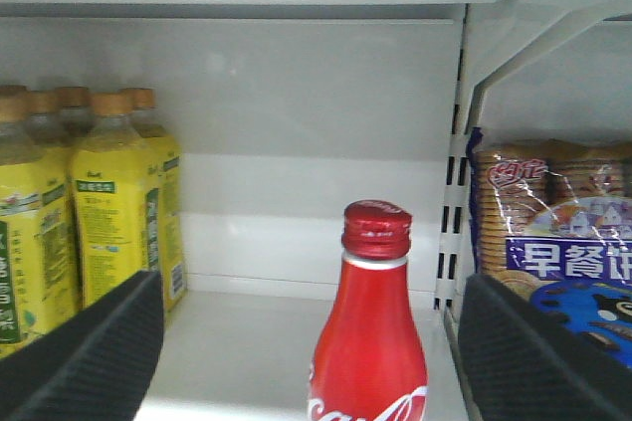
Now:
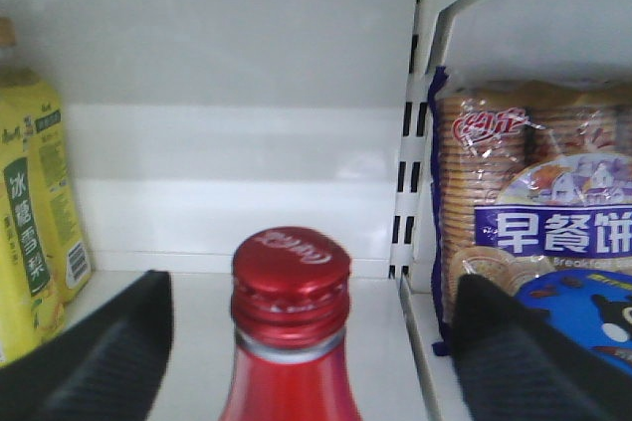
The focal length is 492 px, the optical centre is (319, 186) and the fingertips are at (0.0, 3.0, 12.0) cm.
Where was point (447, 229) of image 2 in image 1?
[484, 258]
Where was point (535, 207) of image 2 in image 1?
[556, 239]
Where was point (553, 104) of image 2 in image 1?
[568, 157]
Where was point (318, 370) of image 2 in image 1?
[390, 278]
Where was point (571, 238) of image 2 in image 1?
[588, 266]
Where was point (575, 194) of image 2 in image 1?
[590, 229]
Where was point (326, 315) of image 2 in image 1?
[397, 241]
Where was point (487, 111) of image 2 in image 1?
[514, 161]
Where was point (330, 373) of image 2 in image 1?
[397, 281]
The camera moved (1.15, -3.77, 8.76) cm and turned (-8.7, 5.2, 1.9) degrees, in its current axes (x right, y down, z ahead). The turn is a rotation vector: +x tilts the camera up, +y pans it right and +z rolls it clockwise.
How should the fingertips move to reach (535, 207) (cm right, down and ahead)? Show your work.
Same point in image 1: (556, 239)
Lens distortion: small
Corrected for the turn = (556, 239) rotated by (8.7, -5.2, -1.9) degrees = (503, 157)
Disparity in y = 157 - 207 = -50 px
Pixels from centre = 157 - 186 = -29 px
Depth = (focal length × move down - pixels from centre × move ahead) / disparity = (492 × (-3.77) - (-29) × 8.76) / (-50) = (-1854.84 - (-254.04)) / (-50) = -1600.8 / (-50) = 32.0 cm
Right of the camera ≈ 13.9 cm
Down from the camera ≈ 1.3 cm
From the fingertips = (right, down, depth) - fingertips = (13.9, 1.3, 32.0) - (0.0, 3.0, 12.0) = (13.9, -1.7, 20.0) cm
If I closed now, would that point be between the fingertips? no
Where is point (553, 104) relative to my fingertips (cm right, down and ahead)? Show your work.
Same point in image 1: (568, 157)
Lens distortion: small
Corrected for the turn = (568, 157) rotated by (8.7, -5.2, -1.9) degrees = (517, 76)
Disparity in x = 517 - 553 = -36 px
Pixels from centre = 517 - 319 = 198 px
Depth = (focal length × move right - pixels from centre × move ahead) / disparity = (492 × 1.15 - 198 × 8.76) / (-36) = (565.8 - 1734.48) / (-36) = -1168.68 / (-36) = 32.5 cm
Right of the camera ≈ 15.2 cm
Down from the camera ≈ -5.5 cm
From the fingertips = (right, down, depth) - fingertips = (15.2, -5.5, 32.5) - (0.0, 3.0, 12.0) = (15.2, -8.5, 20.5) cm
If I closed now, would that point be between the fingertips? no
